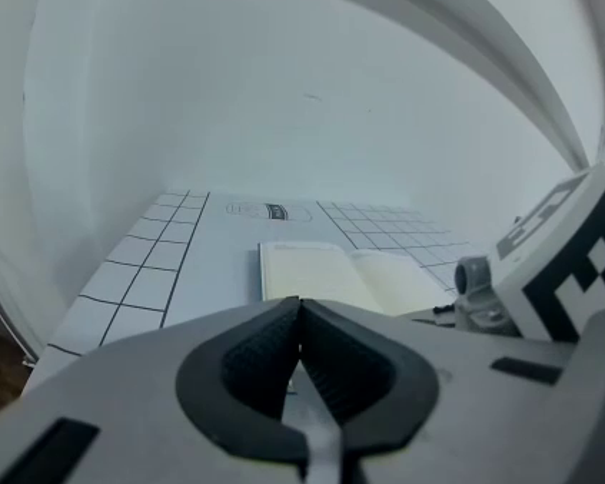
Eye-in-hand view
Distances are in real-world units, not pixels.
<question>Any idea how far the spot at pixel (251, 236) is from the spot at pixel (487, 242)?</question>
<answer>1.41 m.</answer>
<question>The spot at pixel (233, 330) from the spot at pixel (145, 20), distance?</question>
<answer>0.63 m.</answer>
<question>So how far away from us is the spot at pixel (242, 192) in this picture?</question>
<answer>0.54 m.</answer>
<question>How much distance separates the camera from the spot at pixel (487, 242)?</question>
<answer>1.10 m.</answer>
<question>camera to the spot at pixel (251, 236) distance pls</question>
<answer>0.38 m.</answer>
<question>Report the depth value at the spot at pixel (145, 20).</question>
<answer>0.25 m.</answer>
